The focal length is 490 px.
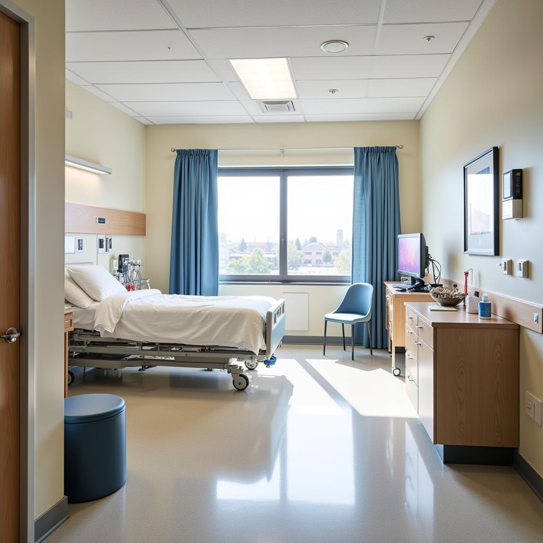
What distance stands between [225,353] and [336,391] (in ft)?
3.46

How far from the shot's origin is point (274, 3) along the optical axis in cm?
322

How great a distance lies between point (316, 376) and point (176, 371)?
1.47 m

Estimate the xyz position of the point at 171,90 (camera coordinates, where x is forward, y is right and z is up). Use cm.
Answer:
(502, -103, 187)

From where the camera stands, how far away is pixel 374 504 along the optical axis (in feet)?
8.04

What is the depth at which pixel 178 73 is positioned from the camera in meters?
4.53

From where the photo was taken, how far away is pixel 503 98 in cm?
307

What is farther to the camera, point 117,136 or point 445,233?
point 117,136

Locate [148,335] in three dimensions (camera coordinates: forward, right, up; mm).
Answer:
(4340, -1097, -576)

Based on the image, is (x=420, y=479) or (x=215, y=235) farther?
(x=215, y=235)

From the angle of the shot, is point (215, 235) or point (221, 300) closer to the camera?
point (221, 300)

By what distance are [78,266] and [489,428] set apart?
367 centimetres

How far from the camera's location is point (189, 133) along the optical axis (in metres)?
6.48

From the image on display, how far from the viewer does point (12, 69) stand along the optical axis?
199cm

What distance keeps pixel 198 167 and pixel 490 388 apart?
4654 millimetres

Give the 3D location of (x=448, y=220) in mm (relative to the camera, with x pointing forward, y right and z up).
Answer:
(4613, 1679, 486)

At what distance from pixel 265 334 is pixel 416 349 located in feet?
4.43

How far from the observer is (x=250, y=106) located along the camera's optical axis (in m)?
5.59

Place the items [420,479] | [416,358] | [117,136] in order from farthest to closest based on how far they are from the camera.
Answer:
[117,136], [416,358], [420,479]

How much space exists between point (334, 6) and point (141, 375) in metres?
3.72

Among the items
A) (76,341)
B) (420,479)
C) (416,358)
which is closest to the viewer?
(420,479)

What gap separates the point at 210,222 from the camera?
6.41m

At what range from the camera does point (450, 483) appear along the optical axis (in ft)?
8.79
